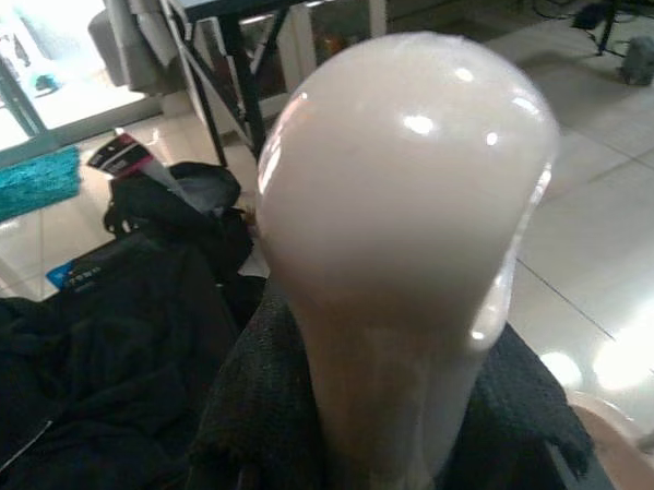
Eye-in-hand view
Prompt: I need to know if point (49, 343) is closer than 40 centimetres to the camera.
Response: no

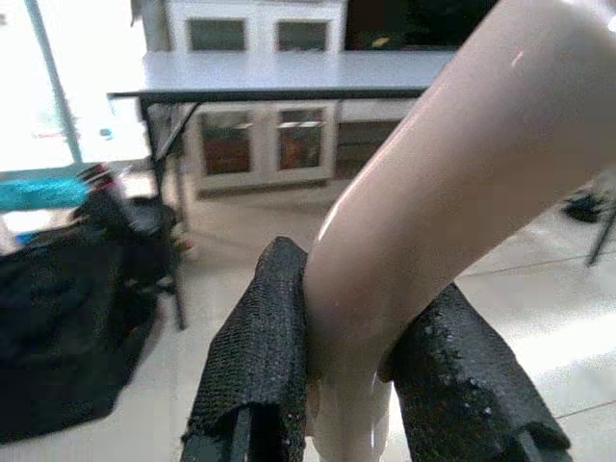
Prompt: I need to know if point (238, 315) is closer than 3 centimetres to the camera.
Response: no

